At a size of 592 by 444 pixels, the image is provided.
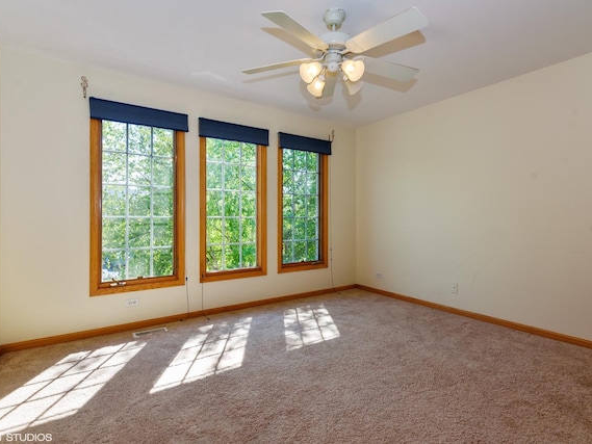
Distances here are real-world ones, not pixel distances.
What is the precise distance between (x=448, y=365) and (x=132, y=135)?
3817mm

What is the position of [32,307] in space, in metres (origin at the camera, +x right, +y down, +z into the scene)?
(-2.44, 0.79, 3.07)

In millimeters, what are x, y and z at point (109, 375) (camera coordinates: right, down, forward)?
(-1407, 1164, 2492)

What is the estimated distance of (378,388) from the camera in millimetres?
2287

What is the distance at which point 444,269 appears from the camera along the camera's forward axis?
4.17 meters

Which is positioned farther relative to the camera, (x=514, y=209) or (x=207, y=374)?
(x=514, y=209)

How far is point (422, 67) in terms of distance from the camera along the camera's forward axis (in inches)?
127

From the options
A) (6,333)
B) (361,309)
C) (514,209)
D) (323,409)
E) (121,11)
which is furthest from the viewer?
(361,309)

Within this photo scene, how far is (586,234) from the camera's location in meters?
2.98

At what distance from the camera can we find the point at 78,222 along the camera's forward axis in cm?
326

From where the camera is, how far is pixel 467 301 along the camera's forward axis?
12.9 ft

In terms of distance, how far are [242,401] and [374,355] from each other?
124 cm

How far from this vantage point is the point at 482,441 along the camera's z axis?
1739 mm

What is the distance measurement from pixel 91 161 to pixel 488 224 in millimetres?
4348

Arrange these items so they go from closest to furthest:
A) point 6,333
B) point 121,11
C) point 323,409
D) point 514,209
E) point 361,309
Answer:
1. point 323,409
2. point 121,11
3. point 6,333
4. point 514,209
5. point 361,309

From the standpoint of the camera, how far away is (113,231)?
351cm

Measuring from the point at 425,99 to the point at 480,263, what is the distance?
7.00ft

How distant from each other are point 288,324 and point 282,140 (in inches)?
97.3

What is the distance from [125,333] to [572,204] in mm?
4601

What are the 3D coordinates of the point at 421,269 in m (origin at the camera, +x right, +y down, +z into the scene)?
(1.73, 0.66, 4.45)

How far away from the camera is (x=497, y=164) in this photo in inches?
143

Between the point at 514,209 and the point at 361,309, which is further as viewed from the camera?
the point at 361,309
